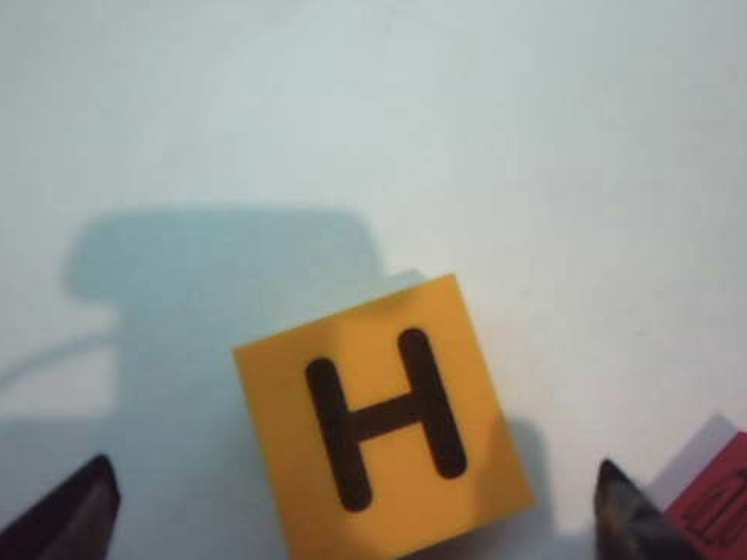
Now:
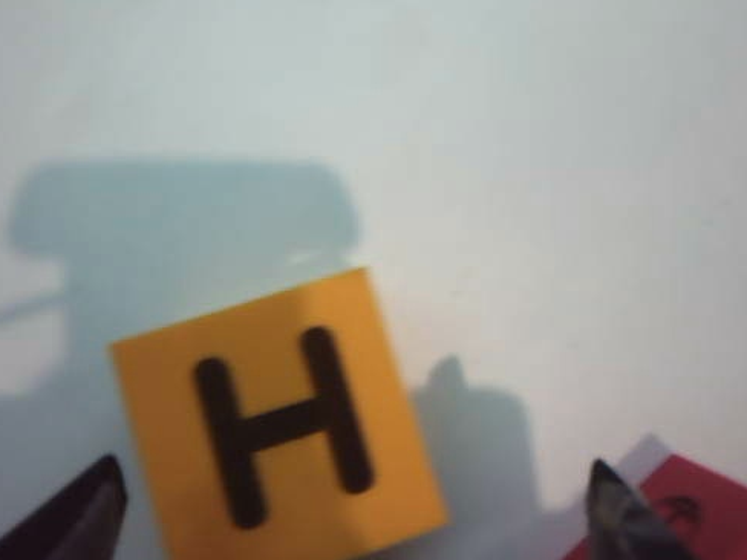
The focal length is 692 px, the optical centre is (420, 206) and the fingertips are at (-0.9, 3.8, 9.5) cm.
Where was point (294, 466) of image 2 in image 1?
[395, 455]
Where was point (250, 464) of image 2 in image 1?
[357, 453]
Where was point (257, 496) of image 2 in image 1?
[365, 482]
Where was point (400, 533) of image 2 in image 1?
[492, 512]
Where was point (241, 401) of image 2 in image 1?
[347, 397]
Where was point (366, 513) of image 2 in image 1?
[460, 495]
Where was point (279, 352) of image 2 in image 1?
[379, 352]
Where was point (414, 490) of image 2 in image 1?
[502, 474]
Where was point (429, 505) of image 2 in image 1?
[517, 487]
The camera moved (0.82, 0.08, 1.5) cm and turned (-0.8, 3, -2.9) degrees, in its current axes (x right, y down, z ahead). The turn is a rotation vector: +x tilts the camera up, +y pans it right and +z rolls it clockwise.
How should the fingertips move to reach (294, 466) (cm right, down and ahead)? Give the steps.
Same point in image 1: (395, 455)
Lens distortion: small
With the camera's turn undone = (395, 455) rotated by (0.8, -3, 2.9) degrees = (347, 443)
Parallax in x = 347 - 294 = 53 px
Pixels from centre = 347 - 420 = -73 px
Depth = (focal length * move right - pixels from centre * move ahead) / parallax = (692 * 0.82 - (-73) * 1.5) / 53 = (567.44 - (-109.5)) / 53 = 676.94 / 53 = 12.8 cm
Right of the camera = (x - centre x) * depth / focal length = (294 - 420) * 12.8 / 692 = -2.3 cm
Down from the camera = (y - centre y) * depth / focal length = (466 - 206) * 12.8 / 692 = 4.8 cm
From the fingertips = (right, down, depth) - fingertips = (-2.3, 4.8, 12.8) - (-0.9, 3.8, 9.5) = (-1.4, 1.0, 3.3) cm
Is that point where the fingertips would close? no
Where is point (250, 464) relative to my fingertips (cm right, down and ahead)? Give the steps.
Same point in image 1: (357, 453)
Lens distortion: small
With the camera's turn undone = (357, 453) rotated by (0.8, -3, 2.9) degrees = (308, 439)
Parallax in x = 308 - 250 = 58 px
Pixels from centre = 308 - 420 = -112 px
Depth = (focal length * move right - pixels from centre * move ahead) / parallax = (692 * 0.82 - (-112) * 1.5) / 58 = (567.44 - (-168)) / 58 = 735.44 / 58 = 12.7 cm
Right of the camera = (x - centre x) * depth / focal length = (250 - 420) * 12.7 / 692 = -3.1 cm
Down from the camera = (y - centre y) * depth / focal length = (464 - 206) * 12.7 / 692 = 4.7 cm
From the fingertips = (right, down, depth) - fingertips = (-3.1, 4.7, 12.7) - (-0.9, 3.8, 9.5) = (-2.2, 0.9, 3.2) cm
Is that point where the fingertips would close? no
